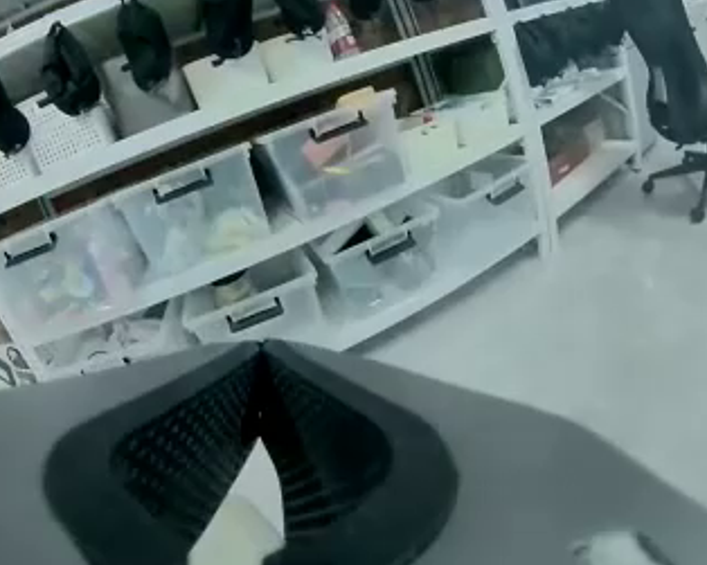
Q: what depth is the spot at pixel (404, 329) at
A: 1.40 m.
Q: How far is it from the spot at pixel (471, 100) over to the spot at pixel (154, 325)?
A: 1.46 m.
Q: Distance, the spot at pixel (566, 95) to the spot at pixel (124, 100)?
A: 1.70 m.
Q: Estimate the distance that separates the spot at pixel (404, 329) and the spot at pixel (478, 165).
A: 0.70 m.
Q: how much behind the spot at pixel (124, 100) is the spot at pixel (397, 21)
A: 0.71 m.
